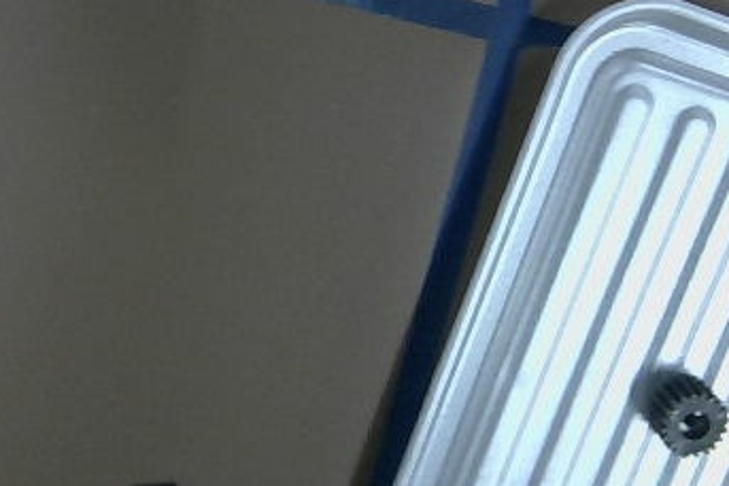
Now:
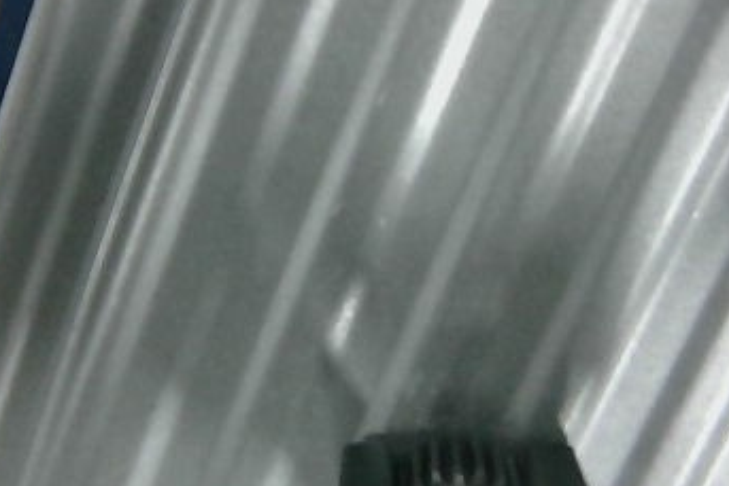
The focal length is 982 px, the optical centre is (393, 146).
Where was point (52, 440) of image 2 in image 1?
[486, 397]
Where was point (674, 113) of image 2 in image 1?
out of view
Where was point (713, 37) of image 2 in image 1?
out of view
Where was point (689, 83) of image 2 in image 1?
out of view
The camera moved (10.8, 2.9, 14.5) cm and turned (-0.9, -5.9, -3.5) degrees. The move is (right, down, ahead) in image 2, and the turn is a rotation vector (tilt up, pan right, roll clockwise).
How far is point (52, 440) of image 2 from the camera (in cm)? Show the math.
In image 1: (486, 397)
Lens distortion: small
With the camera's turn undone = (486, 397) rotated by (0.9, 5.9, 3.5) degrees = (573, 392)
Disparity in x = 573 - 52 = 521 px
Pixels from centre = 573 - 393 = 180 px
Depth = (focal length * move right - pixels from centre * move ahead) / disparity = (982 * 10.8 - 180 * 14.5) / 521 = (10605.6 - 2610) / 521 = 7995.6 / 521 = 15.3 cm
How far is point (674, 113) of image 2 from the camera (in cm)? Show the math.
In image 1: out of view, so can't triangulate
Estimated depth ~ 13.9 cm
